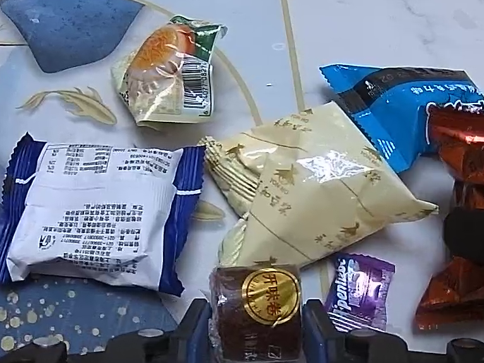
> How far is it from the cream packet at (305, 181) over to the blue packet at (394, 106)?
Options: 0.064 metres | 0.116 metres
0.064 metres
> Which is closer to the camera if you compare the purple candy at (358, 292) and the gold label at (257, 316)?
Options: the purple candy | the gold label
the gold label
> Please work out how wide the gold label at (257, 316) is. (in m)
0.019 metres
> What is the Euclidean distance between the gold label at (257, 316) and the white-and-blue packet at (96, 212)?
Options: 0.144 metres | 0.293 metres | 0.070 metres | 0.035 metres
0.070 metres
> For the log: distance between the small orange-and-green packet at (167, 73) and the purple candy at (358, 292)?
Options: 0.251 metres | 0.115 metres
0.115 metres
